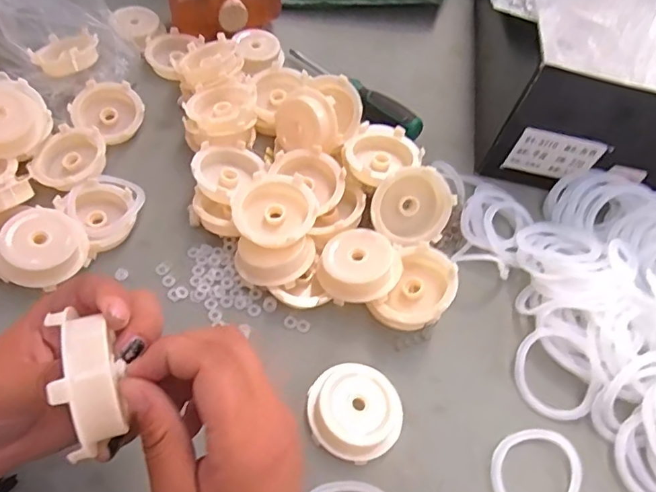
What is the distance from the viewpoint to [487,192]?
42.7 cm

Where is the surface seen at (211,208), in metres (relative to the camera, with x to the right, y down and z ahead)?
(-0.093, -0.029, 0.391)

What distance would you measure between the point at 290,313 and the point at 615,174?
286 millimetres

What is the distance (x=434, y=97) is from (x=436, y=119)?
0.101 feet

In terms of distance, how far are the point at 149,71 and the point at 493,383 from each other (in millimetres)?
407

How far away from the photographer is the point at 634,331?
0.365 meters

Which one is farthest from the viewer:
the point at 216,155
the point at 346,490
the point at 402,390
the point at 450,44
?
the point at 450,44

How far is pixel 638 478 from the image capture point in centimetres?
32.7

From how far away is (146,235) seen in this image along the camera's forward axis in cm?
37.2

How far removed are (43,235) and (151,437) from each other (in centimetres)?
20.4

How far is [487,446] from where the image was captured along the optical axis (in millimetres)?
326

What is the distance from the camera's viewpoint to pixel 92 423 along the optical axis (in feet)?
0.591

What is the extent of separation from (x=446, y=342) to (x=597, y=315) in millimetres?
103

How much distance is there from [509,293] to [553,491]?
0.137 meters

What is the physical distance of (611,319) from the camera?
35.8cm

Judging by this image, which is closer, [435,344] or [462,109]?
[435,344]

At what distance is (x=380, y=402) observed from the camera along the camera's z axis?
31.2 cm

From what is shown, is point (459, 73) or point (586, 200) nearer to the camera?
point (586, 200)

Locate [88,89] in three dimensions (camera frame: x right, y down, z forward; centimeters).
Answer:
(-20.6, -13.4, 41.6)

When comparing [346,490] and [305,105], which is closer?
[346,490]

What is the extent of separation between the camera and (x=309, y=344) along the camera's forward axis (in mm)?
345

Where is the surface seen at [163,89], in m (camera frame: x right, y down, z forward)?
(-0.161, -0.152, 0.475)

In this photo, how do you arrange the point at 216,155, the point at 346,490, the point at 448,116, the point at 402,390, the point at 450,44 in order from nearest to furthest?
the point at 346,490 → the point at 402,390 → the point at 216,155 → the point at 448,116 → the point at 450,44
